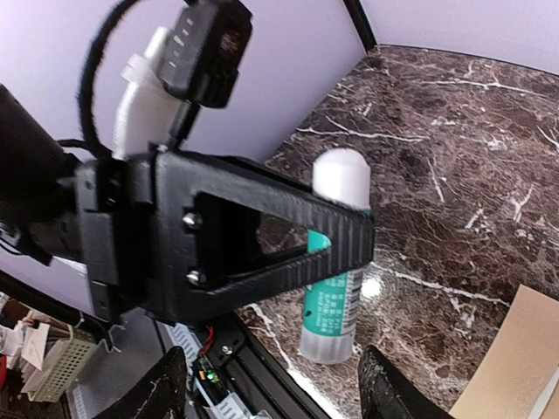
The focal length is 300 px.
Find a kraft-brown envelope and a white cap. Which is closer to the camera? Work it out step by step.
Kraft-brown envelope: pixel (507, 367), depth ≈ 22.3 cm
White cap: pixel (341, 170), depth ≈ 10.3 cm
Depths: 10.3 < 22.3
Closer to the camera: white cap
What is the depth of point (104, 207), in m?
0.095
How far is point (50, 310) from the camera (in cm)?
48.3
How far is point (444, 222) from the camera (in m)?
0.364
